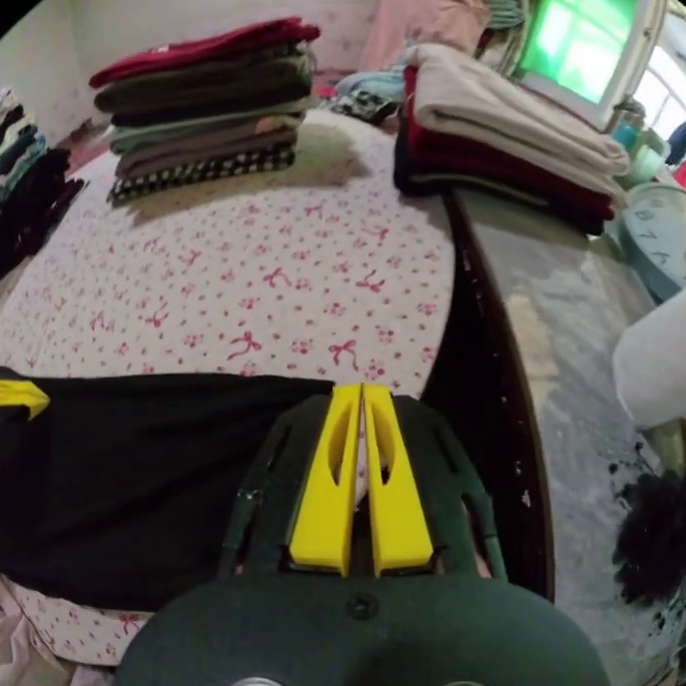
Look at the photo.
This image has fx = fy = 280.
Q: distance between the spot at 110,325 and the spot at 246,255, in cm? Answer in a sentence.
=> The actual distance between the spot at 110,325 and the spot at 246,255 is close to 23.1 cm.
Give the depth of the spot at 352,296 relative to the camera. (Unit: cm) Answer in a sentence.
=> In camera coordinates, the spot at 352,296 has a depth of 36.0 cm.
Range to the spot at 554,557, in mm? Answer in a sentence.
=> Measured from the camera, the spot at 554,557 is 166 mm away.
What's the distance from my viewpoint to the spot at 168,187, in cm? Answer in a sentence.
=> In this image, the depth of the spot at 168,187 is roughly 53.2 cm.
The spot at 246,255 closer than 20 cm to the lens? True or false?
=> false
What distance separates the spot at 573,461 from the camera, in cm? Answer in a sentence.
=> From the viewpoint of this photo, the spot at 573,461 is 21.2 cm away.
